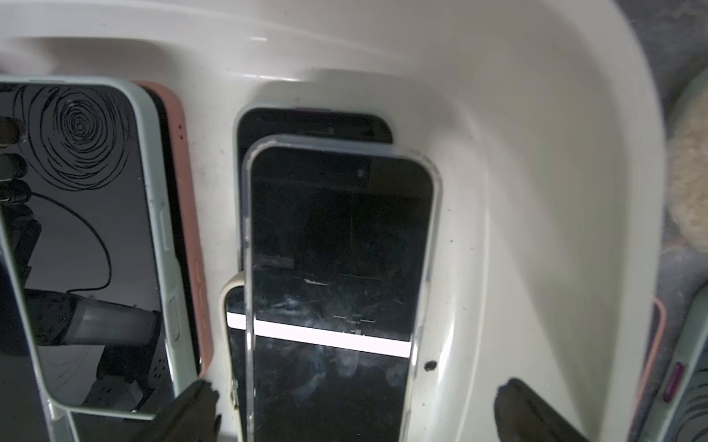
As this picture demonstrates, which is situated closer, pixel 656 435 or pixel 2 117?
pixel 2 117

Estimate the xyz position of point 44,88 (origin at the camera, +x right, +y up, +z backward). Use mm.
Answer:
(-122, 49, -127)

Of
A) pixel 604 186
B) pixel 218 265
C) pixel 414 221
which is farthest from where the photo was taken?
pixel 218 265

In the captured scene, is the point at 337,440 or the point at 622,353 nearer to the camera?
the point at 622,353

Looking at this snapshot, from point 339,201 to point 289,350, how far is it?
0.214ft

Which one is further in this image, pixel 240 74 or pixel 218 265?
pixel 218 265

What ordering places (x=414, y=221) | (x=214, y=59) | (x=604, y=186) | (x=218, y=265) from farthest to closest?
(x=218, y=265)
(x=214, y=59)
(x=414, y=221)
(x=604, y=186)

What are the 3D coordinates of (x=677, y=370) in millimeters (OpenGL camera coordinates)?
(163, -70, -161)

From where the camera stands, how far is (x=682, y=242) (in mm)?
148

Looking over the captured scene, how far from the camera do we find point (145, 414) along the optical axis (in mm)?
167

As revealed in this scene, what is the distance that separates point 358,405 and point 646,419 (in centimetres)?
16.0

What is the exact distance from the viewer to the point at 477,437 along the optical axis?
0.536ft

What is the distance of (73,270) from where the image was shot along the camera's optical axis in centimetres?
14.8

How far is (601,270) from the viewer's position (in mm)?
81

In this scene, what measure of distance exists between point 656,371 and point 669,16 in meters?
0.159

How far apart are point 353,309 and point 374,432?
0.058 meters

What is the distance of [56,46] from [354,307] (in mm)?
173

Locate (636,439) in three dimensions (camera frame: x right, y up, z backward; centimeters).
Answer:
(15.6, -11.2, -17.7)

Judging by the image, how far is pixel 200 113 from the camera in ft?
0.499

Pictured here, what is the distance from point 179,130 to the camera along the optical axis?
0.495ft

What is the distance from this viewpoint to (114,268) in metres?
0.146

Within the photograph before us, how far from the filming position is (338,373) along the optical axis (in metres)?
0.140

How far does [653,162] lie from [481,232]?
0.287 ft
